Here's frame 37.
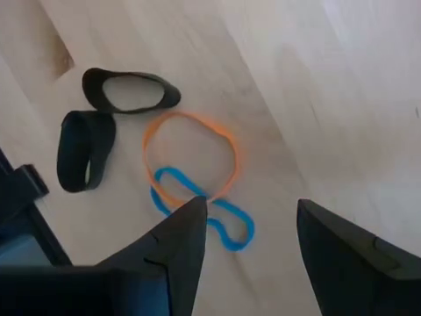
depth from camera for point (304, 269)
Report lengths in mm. 171
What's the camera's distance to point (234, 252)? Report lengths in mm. 182
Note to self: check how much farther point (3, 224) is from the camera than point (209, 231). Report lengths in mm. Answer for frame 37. 48
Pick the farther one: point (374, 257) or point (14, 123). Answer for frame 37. point (14, 123)
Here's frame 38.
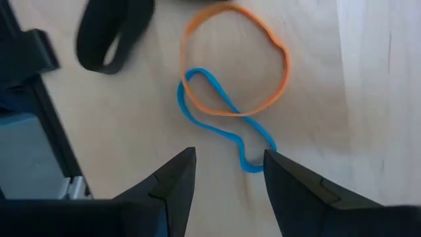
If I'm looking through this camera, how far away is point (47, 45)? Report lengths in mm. 135
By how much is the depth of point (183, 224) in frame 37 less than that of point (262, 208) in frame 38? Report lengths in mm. 58
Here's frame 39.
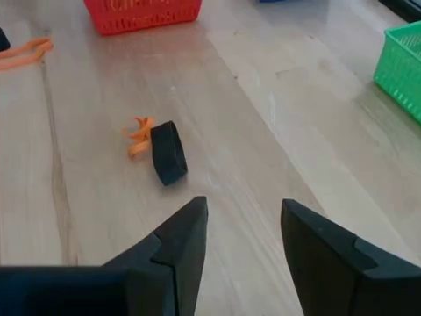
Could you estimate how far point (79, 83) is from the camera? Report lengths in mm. 299
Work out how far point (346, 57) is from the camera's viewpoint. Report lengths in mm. 352
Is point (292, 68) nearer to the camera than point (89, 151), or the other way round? point (89, 151)
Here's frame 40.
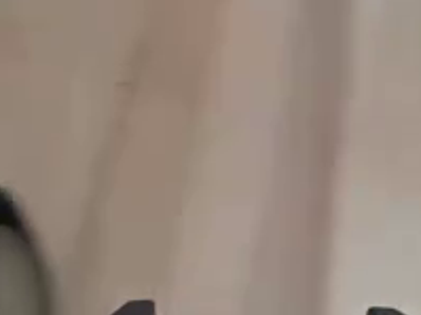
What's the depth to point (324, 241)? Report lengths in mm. 200
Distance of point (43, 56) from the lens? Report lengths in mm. 241
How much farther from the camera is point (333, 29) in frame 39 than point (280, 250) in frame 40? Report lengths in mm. 188
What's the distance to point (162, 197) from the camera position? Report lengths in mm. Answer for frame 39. 230
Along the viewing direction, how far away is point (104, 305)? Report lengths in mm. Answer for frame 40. 190
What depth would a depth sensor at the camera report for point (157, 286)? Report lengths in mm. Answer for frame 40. 192
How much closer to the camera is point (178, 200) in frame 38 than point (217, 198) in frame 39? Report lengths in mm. 162
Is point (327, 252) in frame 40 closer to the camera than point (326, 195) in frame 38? no
